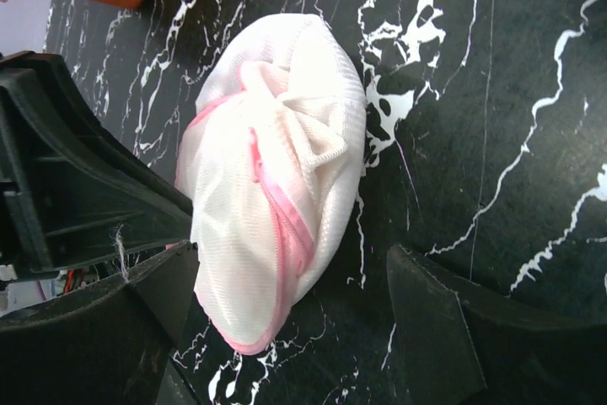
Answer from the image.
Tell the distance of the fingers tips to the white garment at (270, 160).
37 mm
